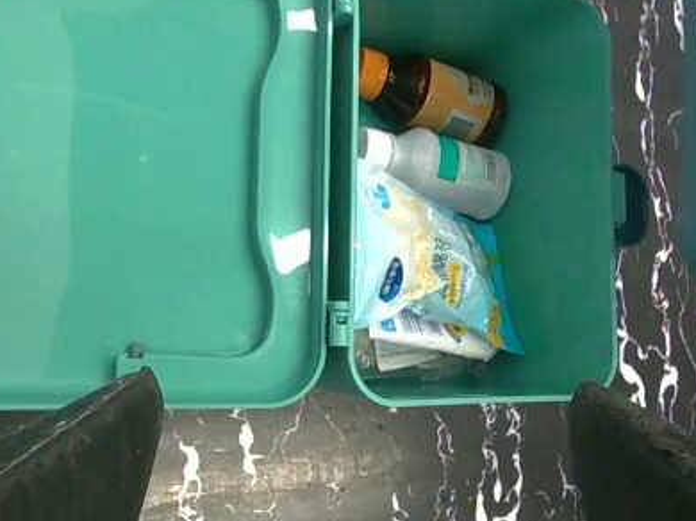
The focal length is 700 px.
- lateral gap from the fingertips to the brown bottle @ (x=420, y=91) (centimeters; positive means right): 3.0
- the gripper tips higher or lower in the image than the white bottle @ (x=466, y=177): lower
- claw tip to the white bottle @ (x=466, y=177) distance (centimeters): 29.6
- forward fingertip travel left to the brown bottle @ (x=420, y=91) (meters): 0.281
